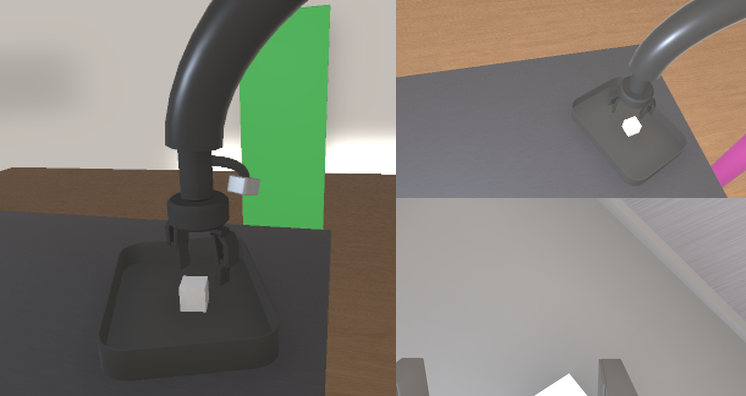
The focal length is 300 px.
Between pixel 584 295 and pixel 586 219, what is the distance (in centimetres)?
3.2

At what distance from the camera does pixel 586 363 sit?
13.8cm

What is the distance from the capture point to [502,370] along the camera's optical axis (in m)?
0.140

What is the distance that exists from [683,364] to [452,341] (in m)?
0.106

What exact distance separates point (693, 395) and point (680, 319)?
3.9cm

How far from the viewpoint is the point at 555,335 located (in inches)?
5.31

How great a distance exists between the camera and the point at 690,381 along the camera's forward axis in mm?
140

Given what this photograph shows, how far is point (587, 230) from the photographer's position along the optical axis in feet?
0.400

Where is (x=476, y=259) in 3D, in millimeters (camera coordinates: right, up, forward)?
(-40, 16, 126)

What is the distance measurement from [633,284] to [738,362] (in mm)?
62

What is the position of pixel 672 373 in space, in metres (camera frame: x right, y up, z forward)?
(0.047, -0.036, 0.139)

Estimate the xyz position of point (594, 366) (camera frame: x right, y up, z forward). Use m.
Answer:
(0.011, -0.032, 0.139)

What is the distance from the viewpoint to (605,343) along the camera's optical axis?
0.135m

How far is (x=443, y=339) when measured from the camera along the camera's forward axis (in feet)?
0.448

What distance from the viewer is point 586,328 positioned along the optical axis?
0.134 meters

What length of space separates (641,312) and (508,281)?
0.059 metres

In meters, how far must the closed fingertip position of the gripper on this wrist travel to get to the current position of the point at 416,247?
0.068

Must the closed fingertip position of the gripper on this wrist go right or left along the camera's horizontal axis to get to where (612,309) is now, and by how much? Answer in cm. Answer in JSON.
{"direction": "right", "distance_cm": 4.1}

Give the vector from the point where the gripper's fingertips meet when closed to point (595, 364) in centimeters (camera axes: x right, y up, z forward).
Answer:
(3.4, 0.0, 2.5)

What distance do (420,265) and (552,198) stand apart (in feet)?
0.206

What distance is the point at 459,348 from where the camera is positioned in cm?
13.8
